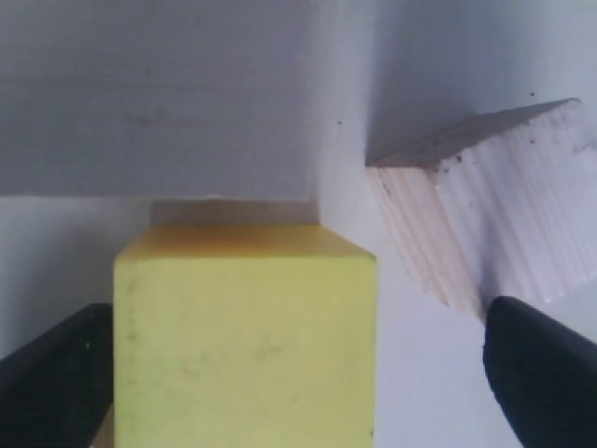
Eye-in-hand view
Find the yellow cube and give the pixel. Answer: (243, 342)
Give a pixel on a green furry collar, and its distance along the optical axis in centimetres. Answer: Green furry collar not visible
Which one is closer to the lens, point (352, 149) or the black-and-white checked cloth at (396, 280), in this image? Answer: Not in the image
